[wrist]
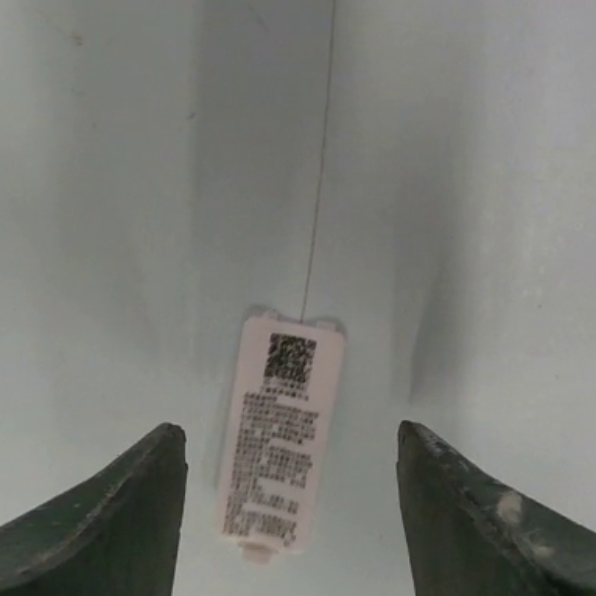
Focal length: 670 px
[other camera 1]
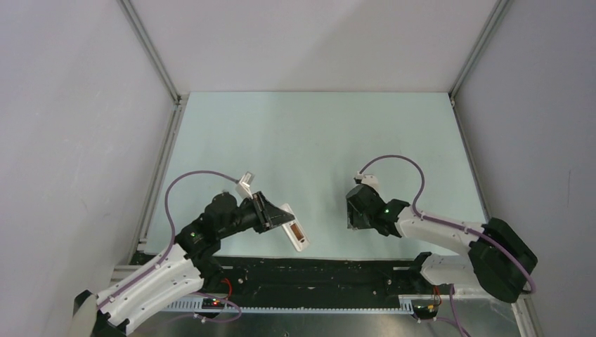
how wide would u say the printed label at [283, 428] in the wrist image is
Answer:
1.0 in.
